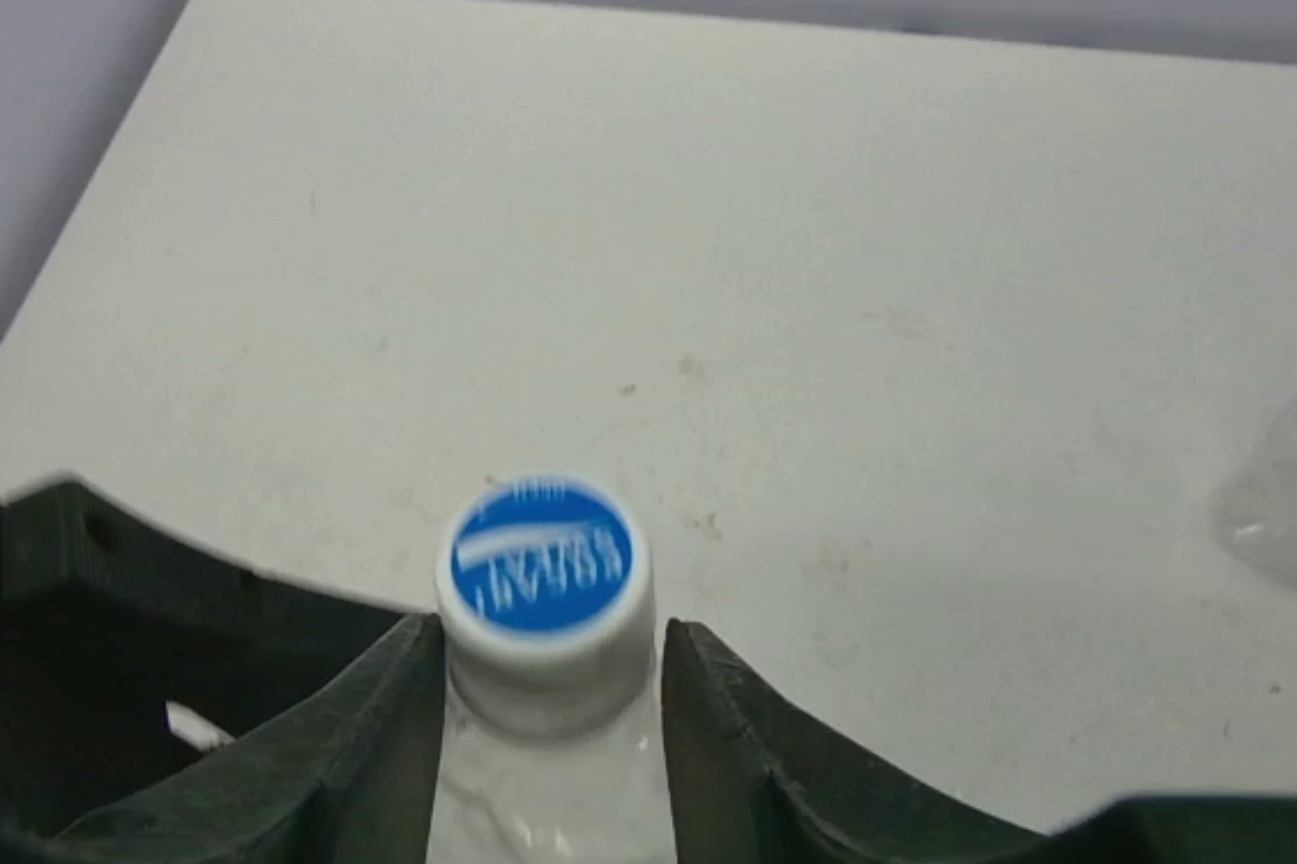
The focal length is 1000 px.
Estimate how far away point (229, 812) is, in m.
0.076
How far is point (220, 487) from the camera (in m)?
0.614
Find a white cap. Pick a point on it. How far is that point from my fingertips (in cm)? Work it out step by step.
Where the fingertips would meet: at (548, 632), depth ~ 14.9 cm
White cap: at (544, 556), depth ~ 13.4 cm
Forward = object depth - fingertip depth = 13.4 - 14.9 = -1.5 cm
Right of the fingertips ~ 0.0 cm
Down from the fingertips ~ -1.2 cm
Straight-line distance = sqrt(forward**2 + right**2 + down**2) = sqrt((-1.5)**2 + 0.0**2 + (-1.2)**2) = 1.9 cm
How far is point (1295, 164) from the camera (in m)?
0.538
